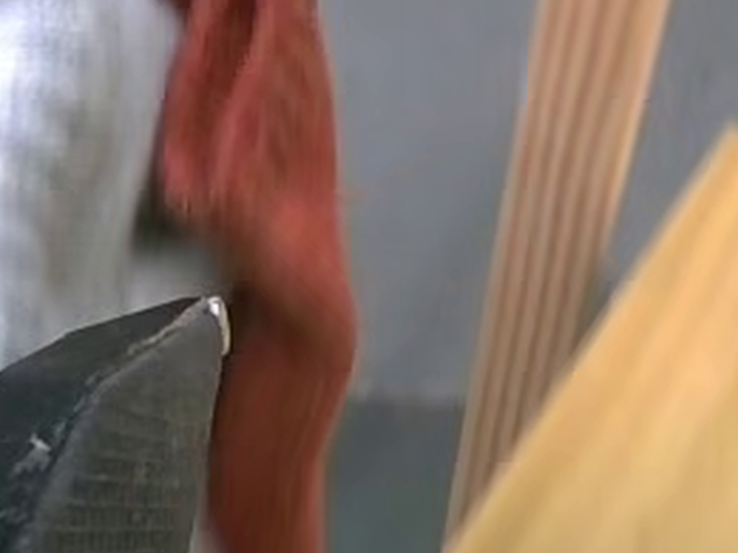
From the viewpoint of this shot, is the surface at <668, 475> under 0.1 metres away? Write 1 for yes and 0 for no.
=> 0
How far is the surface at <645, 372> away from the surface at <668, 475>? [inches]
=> 1.8
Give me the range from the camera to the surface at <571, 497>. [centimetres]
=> 30.4
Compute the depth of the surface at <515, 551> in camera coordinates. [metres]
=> 0.288
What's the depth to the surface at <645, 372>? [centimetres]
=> 35.0
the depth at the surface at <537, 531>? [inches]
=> 11.5
